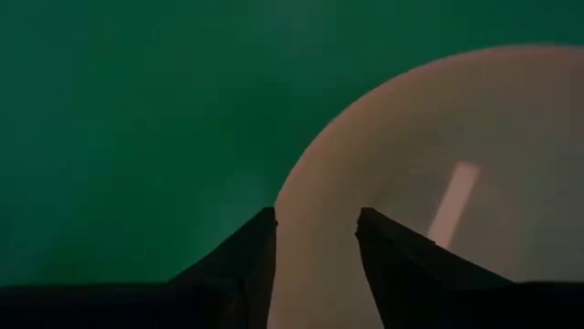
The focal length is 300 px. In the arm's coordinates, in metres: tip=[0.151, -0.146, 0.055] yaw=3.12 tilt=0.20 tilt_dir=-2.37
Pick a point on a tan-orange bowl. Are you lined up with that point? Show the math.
Tan-orange bowl: pixel (438, 183)
Spot straight below the gripper: (298, 180)
Error right in the picture ≈ 0.069 m
Error up in the picture ≈ 0.002 m
Picture right, in the arm's axes = (cos(yaw), sin(yaw)) = (cos(3.12), sin(3.12)) = (-1.000, 0.022)
Picture up, in the arm's axes = (-sin(yaw), cos(yaw)) = (-0.022, -1.000)
Move = error right * picture right + error up * picture up = 0.069 * (-1.000, 0.022) + 0.002 * (-0.022, -1.000) = (-0.069, 0.000) m
New position = tip + move = (0.151, -0.146) + (-0.069, 0.000) = (0.082, -0.146) m
Distance to move = sqrt((-0.069)^2 + 0.000^2) = 0.069 m
Lined up (within 0.02 m)? 0.069 >= 0.02, so no
